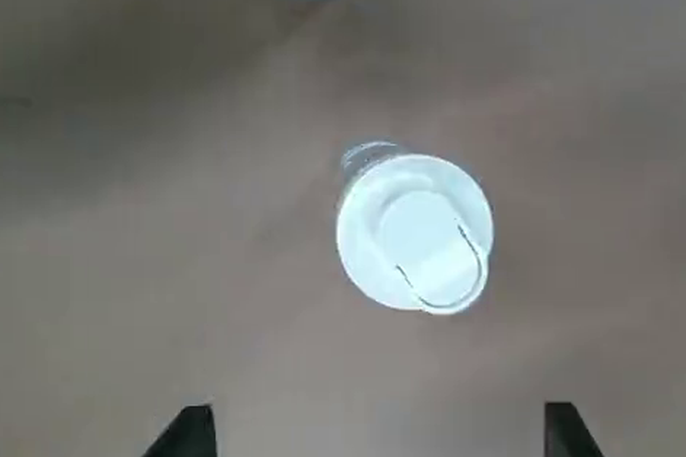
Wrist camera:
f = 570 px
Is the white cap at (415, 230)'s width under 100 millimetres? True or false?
true
